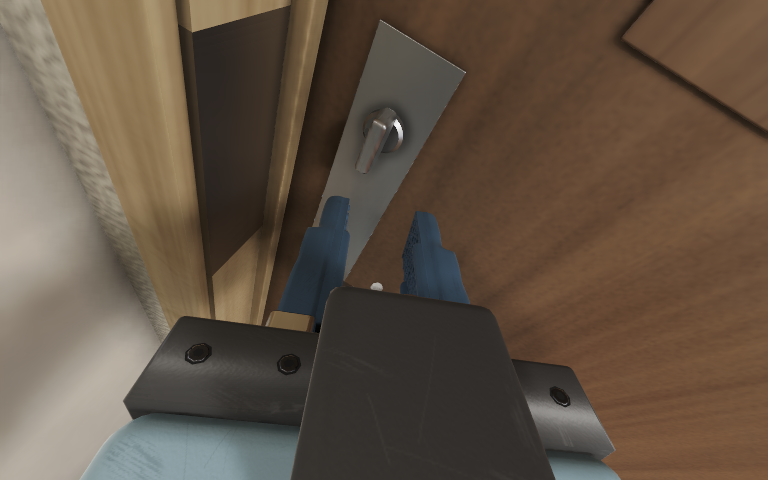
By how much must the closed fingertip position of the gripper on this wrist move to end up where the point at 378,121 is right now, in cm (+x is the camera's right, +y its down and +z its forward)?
(0.0, -5.5, 0.4)

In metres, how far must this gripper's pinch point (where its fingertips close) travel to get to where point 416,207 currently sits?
0.076

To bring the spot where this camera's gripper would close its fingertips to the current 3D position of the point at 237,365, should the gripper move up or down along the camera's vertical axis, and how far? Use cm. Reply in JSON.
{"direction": "down", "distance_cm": 3.1}

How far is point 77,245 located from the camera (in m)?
0.239

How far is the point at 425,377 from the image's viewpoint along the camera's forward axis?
4.4cm

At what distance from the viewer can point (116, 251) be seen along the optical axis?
0.907 ft

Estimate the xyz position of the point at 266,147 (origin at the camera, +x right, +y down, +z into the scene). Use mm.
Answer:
(-77, -60, 206)

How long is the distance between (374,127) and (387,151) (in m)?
0.031

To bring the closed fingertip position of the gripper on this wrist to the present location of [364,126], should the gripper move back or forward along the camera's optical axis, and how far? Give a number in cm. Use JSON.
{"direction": "forward", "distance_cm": 3.0}

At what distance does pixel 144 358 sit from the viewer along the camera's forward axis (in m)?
0.443

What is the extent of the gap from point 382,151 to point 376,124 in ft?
0.108

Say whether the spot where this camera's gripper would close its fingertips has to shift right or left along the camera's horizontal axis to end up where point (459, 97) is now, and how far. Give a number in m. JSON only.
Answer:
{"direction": "right", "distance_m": 0.043}

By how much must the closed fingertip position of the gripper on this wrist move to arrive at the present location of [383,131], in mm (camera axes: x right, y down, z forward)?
(3, -50, 6)

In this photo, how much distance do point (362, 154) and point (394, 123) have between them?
0.026 m

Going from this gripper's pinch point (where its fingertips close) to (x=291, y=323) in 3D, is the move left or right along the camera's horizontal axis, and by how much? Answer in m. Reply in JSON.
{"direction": "left", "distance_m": 0.021}

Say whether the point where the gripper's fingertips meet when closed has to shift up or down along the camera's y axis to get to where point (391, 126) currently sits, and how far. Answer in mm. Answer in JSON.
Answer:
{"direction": "up", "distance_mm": 56}

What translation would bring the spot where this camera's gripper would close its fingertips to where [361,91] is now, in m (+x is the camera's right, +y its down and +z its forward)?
(-0.010, -0.080, 0.024)

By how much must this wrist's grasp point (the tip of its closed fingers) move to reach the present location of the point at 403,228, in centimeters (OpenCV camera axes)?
(1.8, -0.3, 8.7)

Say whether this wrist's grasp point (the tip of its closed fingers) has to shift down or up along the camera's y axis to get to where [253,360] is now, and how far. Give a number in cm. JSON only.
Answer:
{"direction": "down", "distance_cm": 3.1}

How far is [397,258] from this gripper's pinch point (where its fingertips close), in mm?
117
